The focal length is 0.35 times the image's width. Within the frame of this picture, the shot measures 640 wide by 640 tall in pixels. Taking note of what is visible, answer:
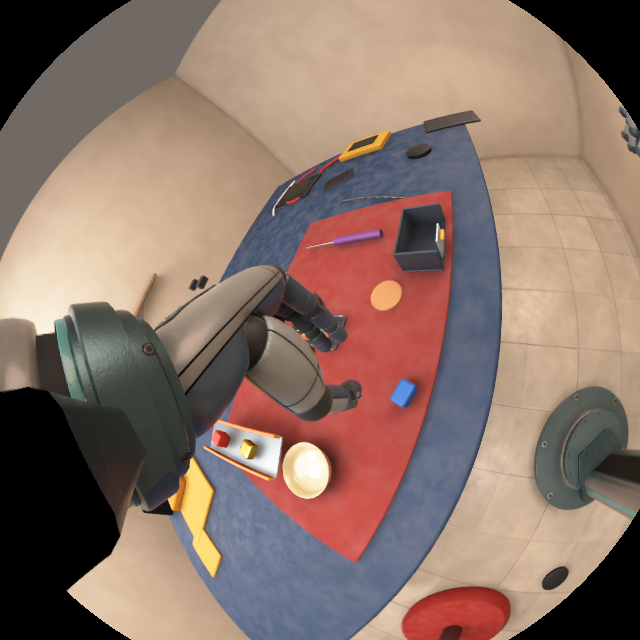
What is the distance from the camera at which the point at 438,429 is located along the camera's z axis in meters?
0.281

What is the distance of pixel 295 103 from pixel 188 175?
1.194 m

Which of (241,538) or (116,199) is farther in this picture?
(116,199)

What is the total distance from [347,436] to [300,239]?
68.5 centimetres

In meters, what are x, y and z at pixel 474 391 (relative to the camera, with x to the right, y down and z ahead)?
(0.233, 0.108, 0.270)

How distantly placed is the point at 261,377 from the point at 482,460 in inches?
43.31

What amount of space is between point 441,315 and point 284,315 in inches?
11.76

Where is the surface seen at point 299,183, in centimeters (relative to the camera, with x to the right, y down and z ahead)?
(-11.6, -77.2, 110.2)

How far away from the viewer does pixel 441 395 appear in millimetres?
302

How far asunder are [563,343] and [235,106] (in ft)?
10.523

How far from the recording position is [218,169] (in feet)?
5.450

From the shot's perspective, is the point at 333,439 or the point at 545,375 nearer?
the point at 333,439

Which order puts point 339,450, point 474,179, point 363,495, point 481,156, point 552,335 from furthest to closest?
1. point 481,156
2. point 552,335
3. point 474,179
4. point 339,450
5. point 363,495

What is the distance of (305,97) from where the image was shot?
1300 mm

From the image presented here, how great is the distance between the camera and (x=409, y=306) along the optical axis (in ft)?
1.311

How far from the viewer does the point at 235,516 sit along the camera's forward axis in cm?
41.8

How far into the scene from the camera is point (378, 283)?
47.1 cm

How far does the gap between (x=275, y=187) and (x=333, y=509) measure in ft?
8.712

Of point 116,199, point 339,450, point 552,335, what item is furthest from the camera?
point 116,199

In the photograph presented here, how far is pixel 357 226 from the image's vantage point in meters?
0.607

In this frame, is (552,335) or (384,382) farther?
(552,335)

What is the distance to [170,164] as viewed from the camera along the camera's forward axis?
1316 millimetres

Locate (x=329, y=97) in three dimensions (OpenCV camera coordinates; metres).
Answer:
(0.083, -1.936, 1.259)
